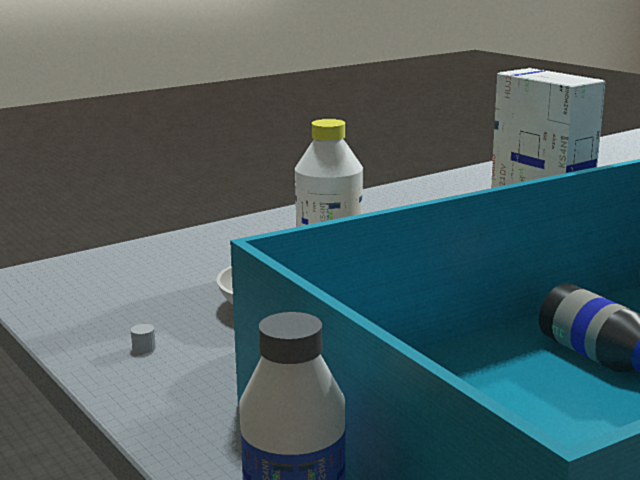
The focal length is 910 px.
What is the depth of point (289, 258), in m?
0.612
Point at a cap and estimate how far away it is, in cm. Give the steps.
Pixel: (143, 338)
Endpoints: (142, 324), (144, 352)
Size in pixels = √((144 - 142)² + (352 - 324)²) = 28 px
Actual size ≈ 2.2 cm
Depth = focal length · actual size / size in pixels = 910 · 2.2 / 28 = 71.5 cm
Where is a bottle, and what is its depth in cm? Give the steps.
Pixel: (292, 406)
Endpoints: (242, 396), (343, 396)
Size in pixels = 343 - 242 = 101 px
Actual size ≈ 4.9 cm
Depth = focal length · actual size / size in pixels = 910 · 4.9 / 101 = 44.1 cm
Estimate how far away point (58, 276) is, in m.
0.860
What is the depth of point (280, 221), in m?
1.008
